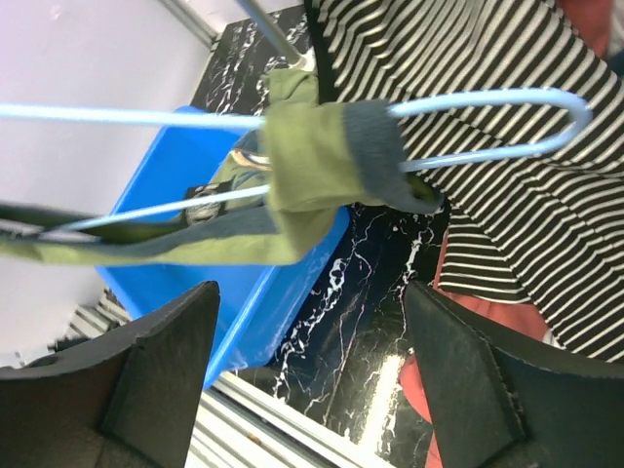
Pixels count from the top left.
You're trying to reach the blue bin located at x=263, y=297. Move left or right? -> Left
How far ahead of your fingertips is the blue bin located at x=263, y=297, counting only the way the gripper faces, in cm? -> 14.3 cm
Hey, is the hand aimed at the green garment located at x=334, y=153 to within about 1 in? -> No
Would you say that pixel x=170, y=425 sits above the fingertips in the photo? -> No
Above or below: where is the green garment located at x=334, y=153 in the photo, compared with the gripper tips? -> Above
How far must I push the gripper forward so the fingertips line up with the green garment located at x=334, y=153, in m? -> 0.018 m
